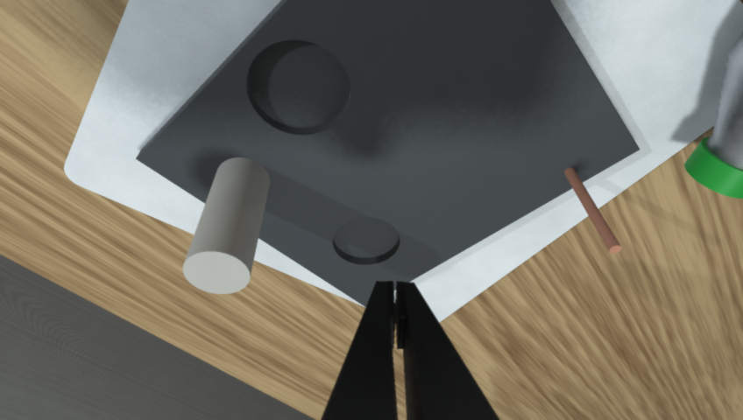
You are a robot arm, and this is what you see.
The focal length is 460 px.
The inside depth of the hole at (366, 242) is 0.2 inches.
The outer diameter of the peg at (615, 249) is 0.2 inches.
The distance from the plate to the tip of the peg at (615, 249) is 2.2 inches.
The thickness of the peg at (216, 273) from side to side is 1.0 inches.
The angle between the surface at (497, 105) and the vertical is 90°.
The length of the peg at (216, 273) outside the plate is 2.4 inches.
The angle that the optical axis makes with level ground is 48°.
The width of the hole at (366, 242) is 1.5 inches.
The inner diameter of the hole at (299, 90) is 1.8 inches.
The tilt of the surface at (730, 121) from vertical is 8°.
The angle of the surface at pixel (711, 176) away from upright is 32°.
